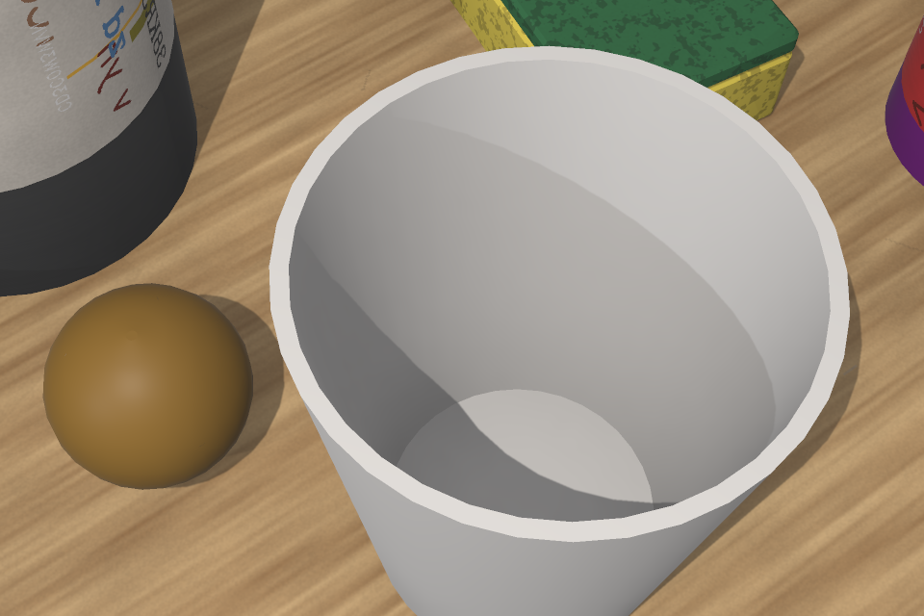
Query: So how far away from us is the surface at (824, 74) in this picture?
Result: Roughly 14.6 inches
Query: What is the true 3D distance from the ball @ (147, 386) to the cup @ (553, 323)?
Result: Roughly 3.3 inches
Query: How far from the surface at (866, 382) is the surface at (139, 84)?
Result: Roughly 6.9 inches
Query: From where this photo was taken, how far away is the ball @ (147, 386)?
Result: Roughly 10.8 inches
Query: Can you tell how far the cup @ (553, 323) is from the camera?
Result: Roughly 11.7 inches
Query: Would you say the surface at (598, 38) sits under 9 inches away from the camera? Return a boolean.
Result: False
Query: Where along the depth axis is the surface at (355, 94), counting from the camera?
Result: Roughly 14.3 inches
